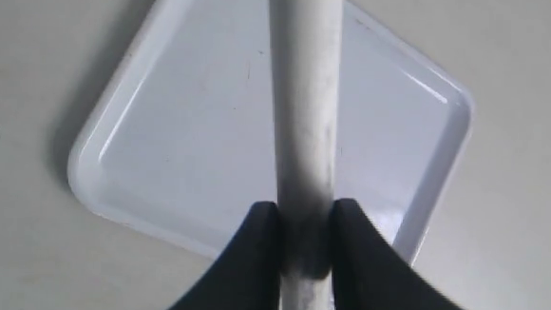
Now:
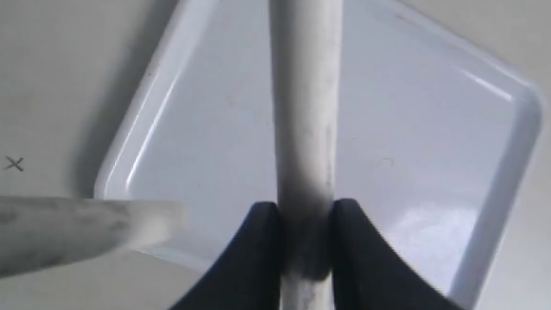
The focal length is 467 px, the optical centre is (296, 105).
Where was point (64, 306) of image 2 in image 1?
[31, 272]
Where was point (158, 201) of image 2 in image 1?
[129, 175]
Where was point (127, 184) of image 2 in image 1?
[100, 158]
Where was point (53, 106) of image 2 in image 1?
[33, 79]
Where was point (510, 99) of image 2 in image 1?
[445, 101]
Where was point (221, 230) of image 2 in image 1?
[188, 205]
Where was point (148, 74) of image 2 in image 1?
[128, 55]
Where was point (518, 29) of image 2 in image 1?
[454, 42]
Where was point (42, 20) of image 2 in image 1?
out of view
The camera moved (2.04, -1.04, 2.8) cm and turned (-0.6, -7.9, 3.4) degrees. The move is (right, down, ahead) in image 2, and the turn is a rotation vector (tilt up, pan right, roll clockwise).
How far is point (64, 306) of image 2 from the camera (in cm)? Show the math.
In image 1: (31, 272)
Lens distortion: small
With the camera's turn undone = (31, 272) rotated by (0.6, 7.9, -3.4) degrees = (120, 269)
Parallax in x = 120 - 64 = 56 px
Pixels from centre = 120 - 296 = -176 px
Depth = (focal length * move right - pixels from centre * move ahead) / parallax = (467 * 2.04 - (-176) * 2.8) / 56 = (952.68 - (-492.8)) / 56 = 1445.48 / 56 = 25.8 cm
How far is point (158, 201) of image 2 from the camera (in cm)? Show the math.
In image 1: (129, 175)
Lens distortion: small
With the camera's turn undone = (129, 175) rotated by (0.6, 7.9, -3.4) degrees = (203, 175)
Parallax in x = 203 - 158 = 45 px
Pixels from centre = 203 - 296 = -93 px
Depth = (focal length * move right - pixels from centre * move ahead) / parallax = (467 * 2.04 - (-93) * 2.8) / 45 = (952.68 - (-260.4)) / 45 = 1213.08 / 45 = 27.0 cm
